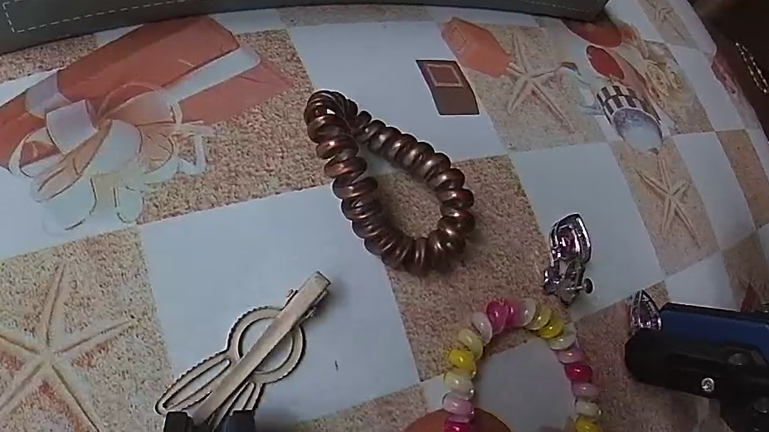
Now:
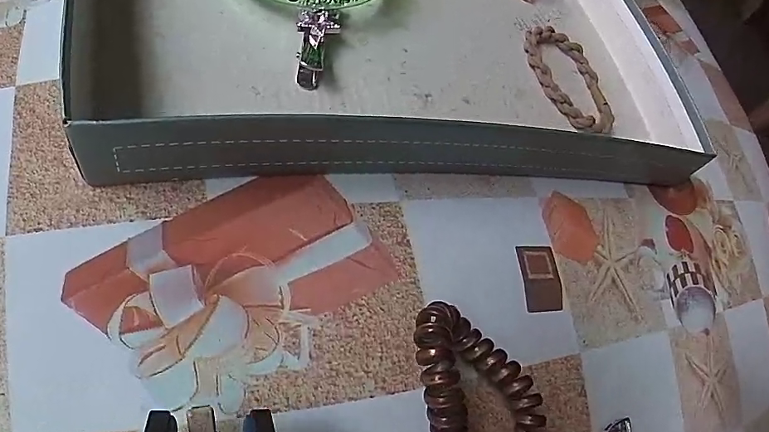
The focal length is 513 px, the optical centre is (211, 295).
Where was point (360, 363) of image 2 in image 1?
[260, 163]
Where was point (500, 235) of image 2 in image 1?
[397, 50]
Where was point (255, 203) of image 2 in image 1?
[142, 44]
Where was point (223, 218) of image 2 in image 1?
[113, 59]
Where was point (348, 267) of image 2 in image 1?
[238, 83]
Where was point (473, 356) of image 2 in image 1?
[378, 144]
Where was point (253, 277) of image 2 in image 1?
[144, 101]
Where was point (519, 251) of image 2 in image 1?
[420, 63]
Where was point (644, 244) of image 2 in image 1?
[564, 65]
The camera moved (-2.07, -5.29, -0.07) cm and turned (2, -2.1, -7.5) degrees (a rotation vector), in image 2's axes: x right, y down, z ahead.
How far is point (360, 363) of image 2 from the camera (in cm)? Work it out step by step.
Match in image 1: (260, 163)
Lens distortion: small
With the camera's turn undone = (260, 163) rotated by (-2, 2.1, 7.5) degrees = (294, 190)
Parallax in y = 190 - 363 = -173 px
Pixels from centre = 190 - 295 = -105 px
Depth = (focal length × move down - pixels from centre × move ahead) / parallax = (513 × (-5.29) - (-105) × (-0.07)) / (-173) = (-2713.77 - 7.35) / (-173) = -2721.12 / (-173) = 15.7 cm
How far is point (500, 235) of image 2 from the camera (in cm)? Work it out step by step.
Match in image 1: (397, 50)
Lens distortion: too large to triangulate
Estimated depth ≈ 16.8 cm
